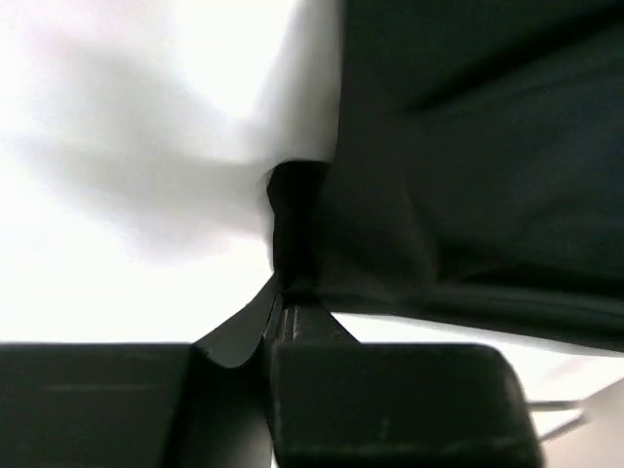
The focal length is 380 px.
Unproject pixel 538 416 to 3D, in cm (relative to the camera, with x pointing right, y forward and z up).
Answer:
(39.3, 64.3, -30.4)

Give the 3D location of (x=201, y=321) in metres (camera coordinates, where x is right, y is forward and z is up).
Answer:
(-0.068, 0.246, -0.054)

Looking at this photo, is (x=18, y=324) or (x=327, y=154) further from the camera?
(x=18, y=324)

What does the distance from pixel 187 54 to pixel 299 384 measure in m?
0.139

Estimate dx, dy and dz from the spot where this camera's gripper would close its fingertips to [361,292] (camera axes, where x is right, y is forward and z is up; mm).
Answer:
(41, 99, -19)

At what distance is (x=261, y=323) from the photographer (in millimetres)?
93

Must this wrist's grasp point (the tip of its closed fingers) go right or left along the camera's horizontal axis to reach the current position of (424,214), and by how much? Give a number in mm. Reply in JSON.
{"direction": "right", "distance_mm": 69}

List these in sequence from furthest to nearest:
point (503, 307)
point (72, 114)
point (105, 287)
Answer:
point (503, 307) > point (105, 287) > point (72, 114)

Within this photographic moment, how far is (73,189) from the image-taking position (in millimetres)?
164

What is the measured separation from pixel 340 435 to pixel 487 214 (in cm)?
20.7

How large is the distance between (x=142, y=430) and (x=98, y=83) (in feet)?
0.470

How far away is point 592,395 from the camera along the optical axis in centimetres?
69.1

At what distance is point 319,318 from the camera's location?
0.314 ft

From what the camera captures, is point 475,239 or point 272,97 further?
point 475,239

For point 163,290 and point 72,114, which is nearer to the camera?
point 72,114

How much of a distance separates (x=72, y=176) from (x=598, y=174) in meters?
0.255

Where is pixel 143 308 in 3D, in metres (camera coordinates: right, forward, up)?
(-0.096, 0.226, -0.042)

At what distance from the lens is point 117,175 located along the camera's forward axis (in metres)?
0.165

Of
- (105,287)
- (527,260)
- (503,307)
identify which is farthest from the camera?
(503,307)

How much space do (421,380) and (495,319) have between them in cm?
29.4

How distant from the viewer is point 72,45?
5.02 inches

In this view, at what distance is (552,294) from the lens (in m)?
0.271

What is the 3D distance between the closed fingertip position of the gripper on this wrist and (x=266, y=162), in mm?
60

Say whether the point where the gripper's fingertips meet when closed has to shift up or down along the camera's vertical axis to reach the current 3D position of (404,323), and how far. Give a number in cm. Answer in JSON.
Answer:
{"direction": "down", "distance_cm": 4.8}

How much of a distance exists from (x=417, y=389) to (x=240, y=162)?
0.155m

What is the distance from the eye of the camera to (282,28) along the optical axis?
13.9cm

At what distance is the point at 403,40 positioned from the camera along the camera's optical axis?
140 mm
